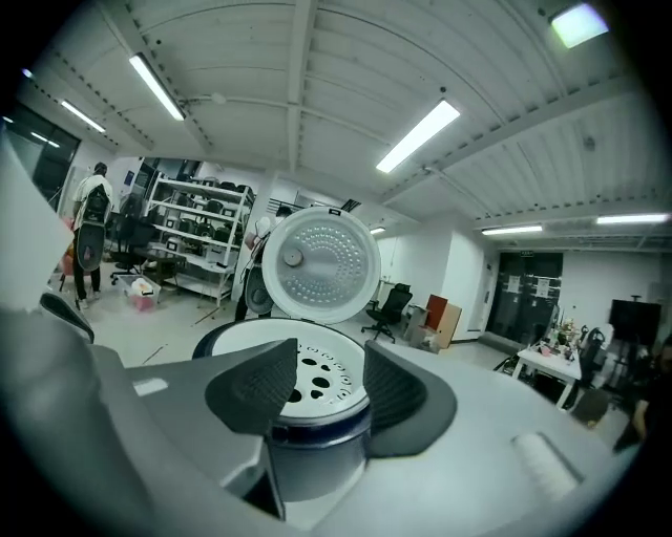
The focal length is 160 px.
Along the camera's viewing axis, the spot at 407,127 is 56.5 inches out.
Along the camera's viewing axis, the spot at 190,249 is 99.0 inches out.
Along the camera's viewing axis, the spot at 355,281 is 15.2 inches out.
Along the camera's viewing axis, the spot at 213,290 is 88.1 inches out.
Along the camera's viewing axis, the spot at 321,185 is 121.0 inches out.
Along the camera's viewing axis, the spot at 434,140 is 57.6 inches out.
